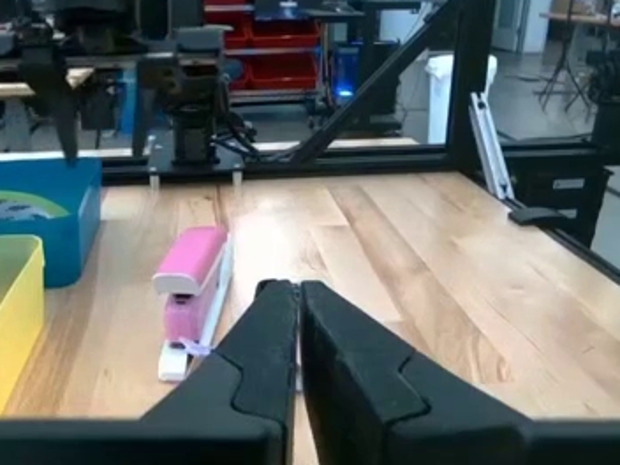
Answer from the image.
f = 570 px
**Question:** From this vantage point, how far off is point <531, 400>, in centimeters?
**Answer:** It's 37.2 centimeters away.

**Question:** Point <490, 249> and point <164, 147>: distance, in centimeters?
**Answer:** Best guess: 45.3 centimeters.

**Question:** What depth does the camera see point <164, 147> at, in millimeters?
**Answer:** I'd estimate 785 millimeters.

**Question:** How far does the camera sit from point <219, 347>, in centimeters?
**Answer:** About 7.7 centimeters.

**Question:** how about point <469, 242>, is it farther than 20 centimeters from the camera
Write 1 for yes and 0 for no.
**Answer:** 1

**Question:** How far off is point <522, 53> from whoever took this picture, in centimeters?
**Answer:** It's 466.0 centimeters away.

